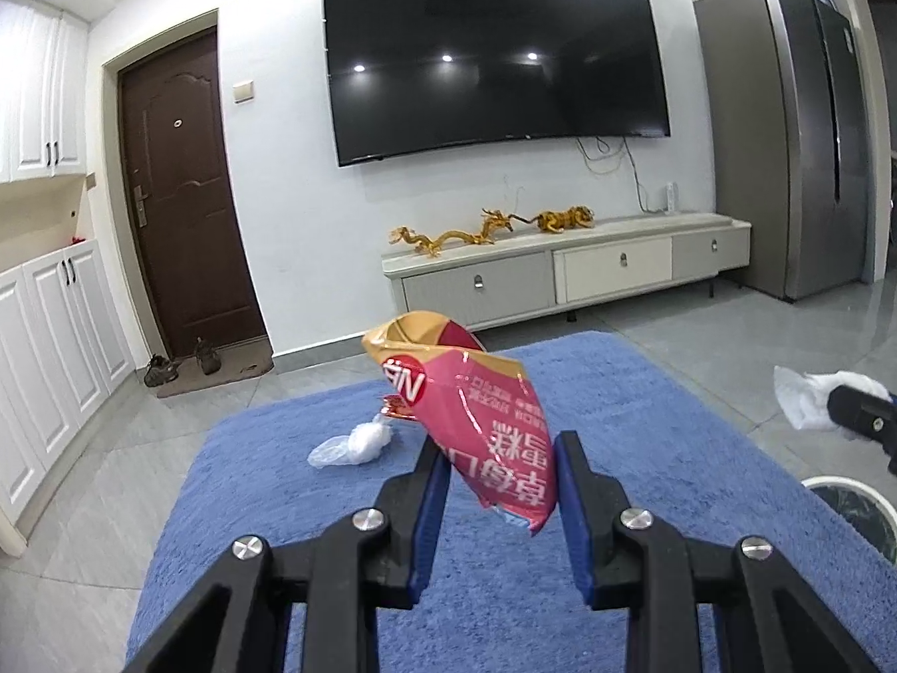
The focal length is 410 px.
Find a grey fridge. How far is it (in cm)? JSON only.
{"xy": [780, 53], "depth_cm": 121.5}
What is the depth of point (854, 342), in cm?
126.7
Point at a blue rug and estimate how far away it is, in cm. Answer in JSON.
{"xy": [499, 660], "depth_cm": 18.3}
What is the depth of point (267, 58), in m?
1.156
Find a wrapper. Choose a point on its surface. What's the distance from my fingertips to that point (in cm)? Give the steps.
Where the fingertips would meet: at (502, 442), depth ≈ 13.1 cm
Wrapper: at (477, 404), depth ≈ 10.2 cm
Ahead = object depth − fingertip depth = 10.2 − 13.1 = -2.9 cm
Right of the fingertips ≈ -0.6 cm
Down from the fingertips ≈ -1.7 cm
Straight-line distance = √(ahead² + right² + down²) = √((-2.9)² + (-0.6)² + (-1.7)²) = 3.4 cm
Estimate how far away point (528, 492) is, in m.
0.099
